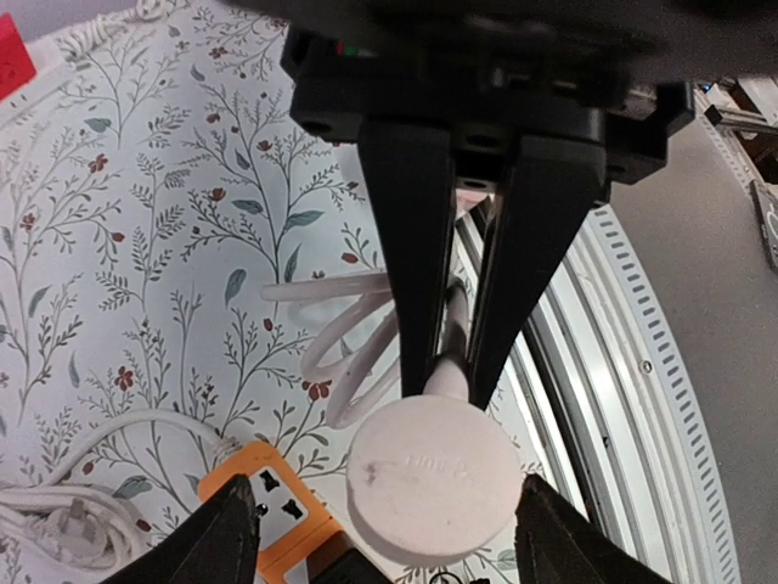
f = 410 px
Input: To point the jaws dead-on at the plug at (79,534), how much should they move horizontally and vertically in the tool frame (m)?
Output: Left: 0.160 m; down: 0.093 m
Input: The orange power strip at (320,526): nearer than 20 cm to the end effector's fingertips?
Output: Yes
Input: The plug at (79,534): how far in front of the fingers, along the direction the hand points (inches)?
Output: 0.7 in
